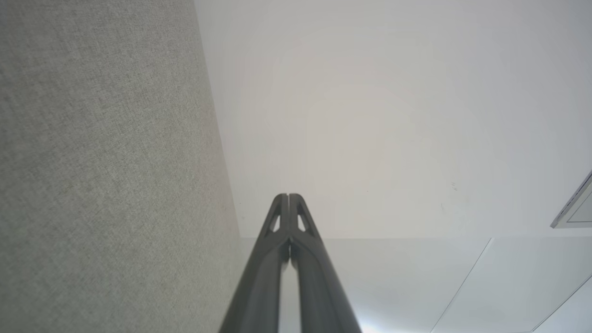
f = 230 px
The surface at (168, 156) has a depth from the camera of 0.234 m.
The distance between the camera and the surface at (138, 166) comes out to 0.189 m.
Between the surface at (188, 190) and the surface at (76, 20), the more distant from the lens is the surface at (188, 190).
